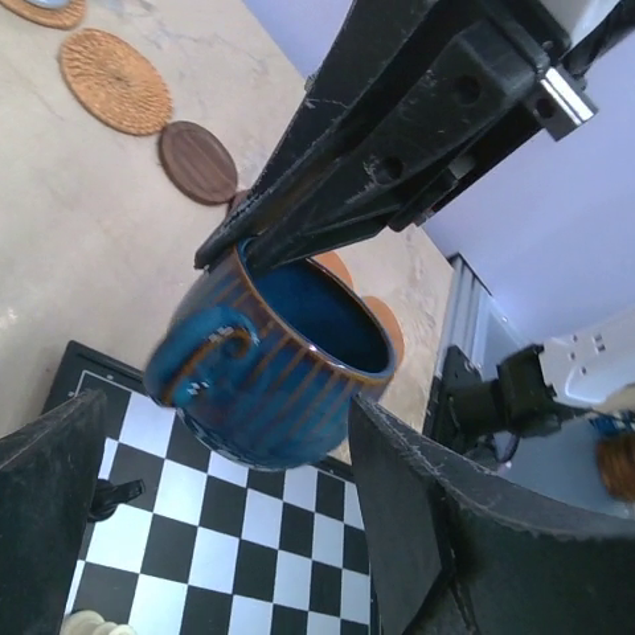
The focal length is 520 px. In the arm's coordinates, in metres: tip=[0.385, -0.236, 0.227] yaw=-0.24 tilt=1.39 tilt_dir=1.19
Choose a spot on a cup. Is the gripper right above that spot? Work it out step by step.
Cup: pixel (262, 360)
Going straight down, the gripper lands at: (15, 504)
Error right in the picture ~ 0.015 m
Error up in the picture ~ 0.019 m
Picture right, in the arm's axes = (cos(yaw), sin(yaw)) = (cos(-0.24), sin(-0.24)) = (0.971, -0.238)
Picture up, in the arm's axes = (-sin(yaw), cos(yaw)) = (0.238, 0.971)
Move = error right * picture right + error up * picture up = 0.015 * (0.971, -0.238) + 0.019 * (0.238, 0.971) = (0.019, 0.015) m
Target = tip + move = (0.385, -0.236) + (0.019, 0.015) = (0.404, -0.221) m
Length of the move = sqrt(0.019**2 + 0.015**2) = 0.024 m
Lined up (within 0.02 m)? 0.024 >= 0.02, so no
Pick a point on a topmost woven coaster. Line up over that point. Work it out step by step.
Topmost woven coaster: pixel (115, 82)
Going straight down, the gripper lands at: (15, 504)
Error right in the picture ~ 0.007 m
Error up in the picture ~ 0.359 m
Picture right, in the arm's axes = (cos(yaw), sin(yaw)) = (cos(-0.24), sin(-0.24)) = (0.971, -0.238)
Picture up, in the arm's axes = (-sin(yaw), cos(yaw)) = (0.238, 0.971)
Move = error right * picture right + error up * picture up = 0.007 * (0.971, -0.238) + 0.359 * (0.238, 0.971) = (0.092, 0.347) m
Target = tip + move = (0.385, -0.236) + (0.092, 0.347) = (0.477, 0.111) m
Length of the move = sqrt(0.092**2 + 0.347**2) = 0.359 m
Already lined up (within 0.02 m)? 0.359 >= 0.02, so no
